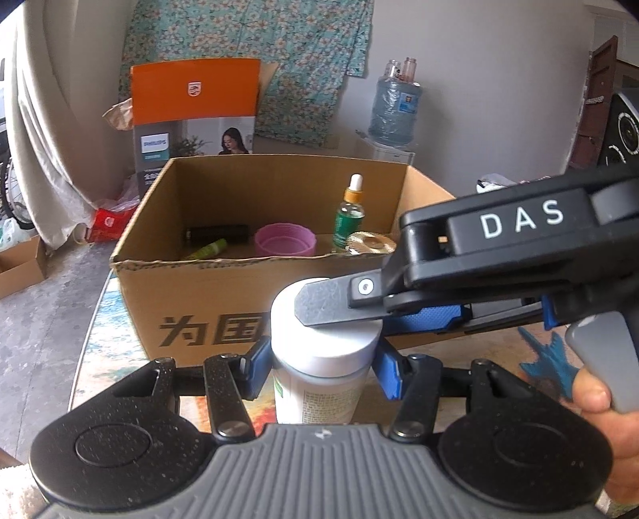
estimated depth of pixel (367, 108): 159.9 cm
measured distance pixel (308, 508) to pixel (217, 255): 34.0 cm
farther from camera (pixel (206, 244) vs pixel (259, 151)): pixel (259, 151)
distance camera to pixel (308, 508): 3.9 cm
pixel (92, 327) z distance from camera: 23.5 cm
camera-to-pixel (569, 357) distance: 27.9 cm
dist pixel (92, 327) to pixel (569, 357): 56.4 cm
